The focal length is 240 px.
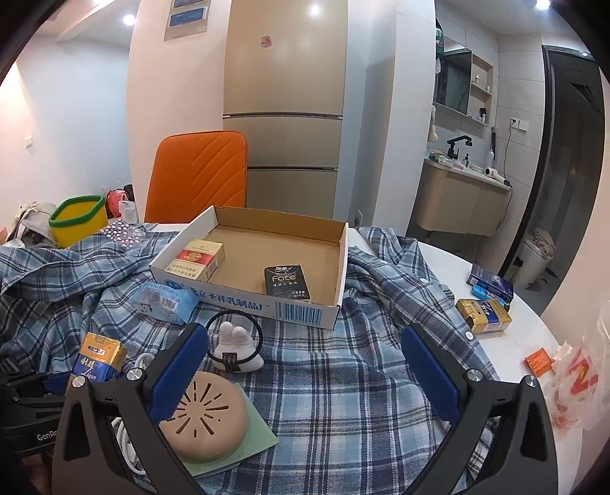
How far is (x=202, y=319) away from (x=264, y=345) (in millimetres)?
87

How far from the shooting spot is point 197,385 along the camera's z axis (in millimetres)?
155

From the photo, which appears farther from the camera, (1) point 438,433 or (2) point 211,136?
(2) point 211,136

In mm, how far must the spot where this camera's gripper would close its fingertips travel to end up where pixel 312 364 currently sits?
92

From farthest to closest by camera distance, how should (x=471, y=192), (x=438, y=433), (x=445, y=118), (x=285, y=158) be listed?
(x=445, y=118), (x=471, y=192), (x=285, y=158), (x=438, y=433)

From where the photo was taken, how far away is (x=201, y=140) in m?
0.557

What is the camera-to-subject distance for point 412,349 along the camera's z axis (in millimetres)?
92

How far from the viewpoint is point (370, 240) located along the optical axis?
0.412m

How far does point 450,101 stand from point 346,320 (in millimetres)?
1785

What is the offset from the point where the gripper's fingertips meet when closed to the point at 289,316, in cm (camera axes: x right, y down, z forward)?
(-1.7, 2.7, 11.5)

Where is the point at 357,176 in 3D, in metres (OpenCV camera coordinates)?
(0.347, -0.528, 1.450)

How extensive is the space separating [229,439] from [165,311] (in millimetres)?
157

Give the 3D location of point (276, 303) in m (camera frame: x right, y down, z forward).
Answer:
(-0.028, 0.048, 0.234)

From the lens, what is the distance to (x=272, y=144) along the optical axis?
2.997ft

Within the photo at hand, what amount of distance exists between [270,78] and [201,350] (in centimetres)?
102.0

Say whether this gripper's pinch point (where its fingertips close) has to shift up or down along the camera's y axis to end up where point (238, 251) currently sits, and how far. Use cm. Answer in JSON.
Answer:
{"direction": "up", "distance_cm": 4.5}

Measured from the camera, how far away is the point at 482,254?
159.5 centimetres

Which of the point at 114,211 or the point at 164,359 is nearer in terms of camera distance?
the point at 164,359

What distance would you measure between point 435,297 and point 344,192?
56.50 inches

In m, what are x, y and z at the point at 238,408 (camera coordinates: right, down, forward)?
(-0.050, 0.114, 0.143)

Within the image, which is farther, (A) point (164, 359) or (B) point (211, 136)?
(B) point (211, 136)

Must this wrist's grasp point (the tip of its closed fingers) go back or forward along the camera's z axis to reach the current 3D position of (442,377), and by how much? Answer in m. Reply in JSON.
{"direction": "back", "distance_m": 0.065}

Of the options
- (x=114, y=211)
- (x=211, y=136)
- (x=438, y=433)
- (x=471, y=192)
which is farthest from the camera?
(x=114, y=211)

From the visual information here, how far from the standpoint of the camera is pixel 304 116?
85.7 centimetres

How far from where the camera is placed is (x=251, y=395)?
0.174 meters

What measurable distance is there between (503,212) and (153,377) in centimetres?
192.9

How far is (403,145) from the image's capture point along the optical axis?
3.299ft
